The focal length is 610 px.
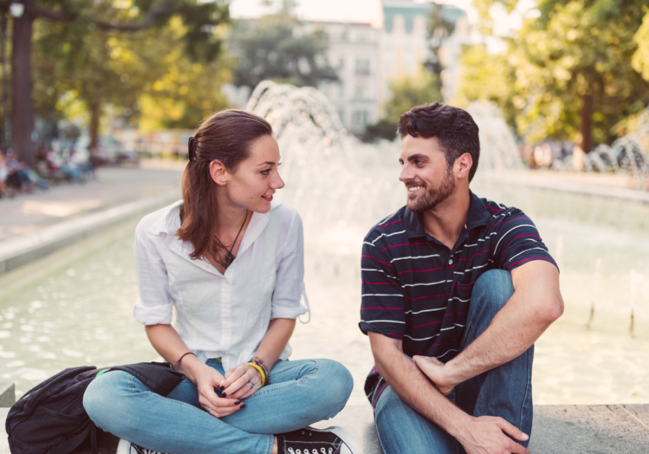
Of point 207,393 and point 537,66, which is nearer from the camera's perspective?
point 207,393

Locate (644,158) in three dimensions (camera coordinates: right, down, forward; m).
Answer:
(8.93, -1.90, 17.02)

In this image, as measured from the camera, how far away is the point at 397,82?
5034 cm

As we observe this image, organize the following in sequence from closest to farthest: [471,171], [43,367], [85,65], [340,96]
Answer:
[471,171] < [43,367] < [85,65] < [340,96]

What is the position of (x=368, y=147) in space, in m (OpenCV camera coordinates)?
(2.38, -4.34, 33.22)

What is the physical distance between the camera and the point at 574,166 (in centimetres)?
2577

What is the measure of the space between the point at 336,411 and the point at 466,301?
0.62m

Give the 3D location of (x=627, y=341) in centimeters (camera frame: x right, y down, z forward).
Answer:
(212, 80, 427)

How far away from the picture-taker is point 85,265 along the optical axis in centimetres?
698

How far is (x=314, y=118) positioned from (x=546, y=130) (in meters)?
13.9

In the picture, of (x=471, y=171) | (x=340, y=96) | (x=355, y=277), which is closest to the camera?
(x=471, y=171)

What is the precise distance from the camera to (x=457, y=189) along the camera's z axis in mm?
2320

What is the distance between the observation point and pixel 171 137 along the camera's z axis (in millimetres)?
46562

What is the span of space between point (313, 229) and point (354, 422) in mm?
6595

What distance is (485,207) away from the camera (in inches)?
92.0

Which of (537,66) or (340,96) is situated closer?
(537,66)

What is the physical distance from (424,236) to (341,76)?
67396mm

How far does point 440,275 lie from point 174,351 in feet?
3.40

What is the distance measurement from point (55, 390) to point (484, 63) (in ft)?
87.0

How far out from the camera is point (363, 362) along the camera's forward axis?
393 cm

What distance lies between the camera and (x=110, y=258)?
745 cm

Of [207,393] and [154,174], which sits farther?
[154,174]

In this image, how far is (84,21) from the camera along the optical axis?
50.6 ft
